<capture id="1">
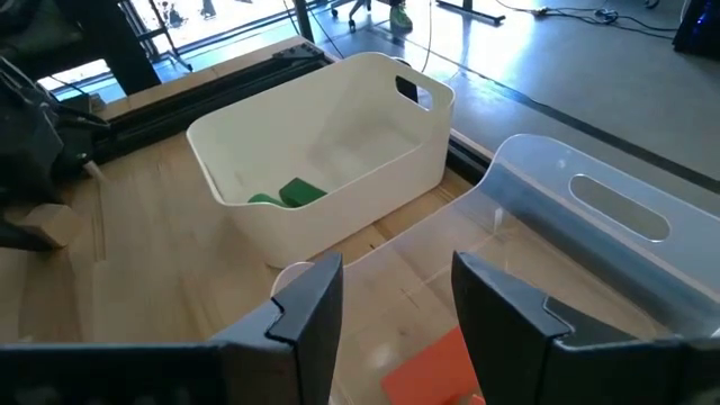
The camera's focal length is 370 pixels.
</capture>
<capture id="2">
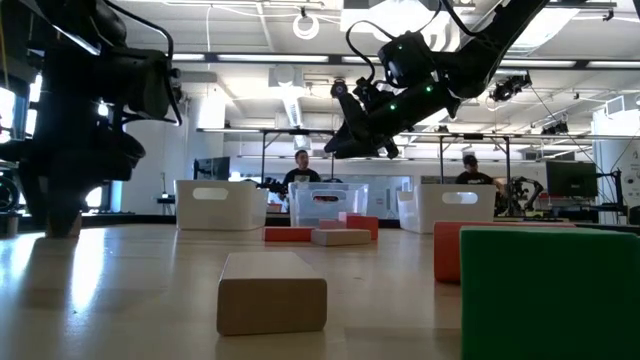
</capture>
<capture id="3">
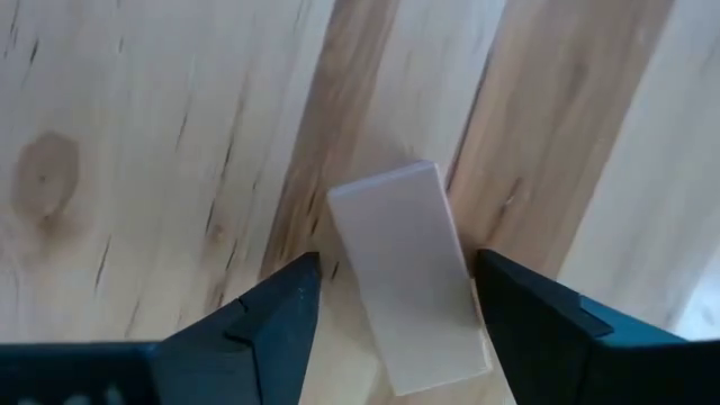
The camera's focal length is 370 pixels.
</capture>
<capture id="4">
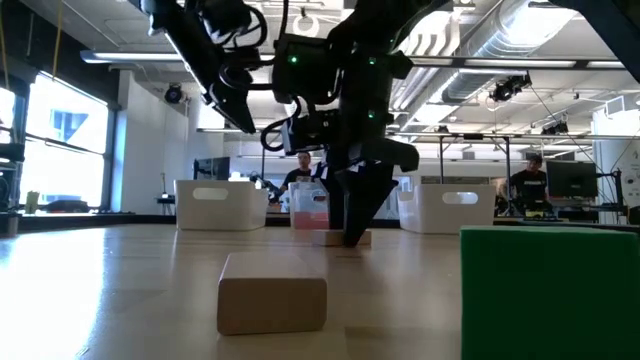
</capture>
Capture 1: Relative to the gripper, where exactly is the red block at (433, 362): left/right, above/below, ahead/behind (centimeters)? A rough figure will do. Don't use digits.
Three centimetres to the right / ten centimetres down / six centimetres forward
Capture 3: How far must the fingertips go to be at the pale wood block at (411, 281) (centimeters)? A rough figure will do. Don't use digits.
One centimetre
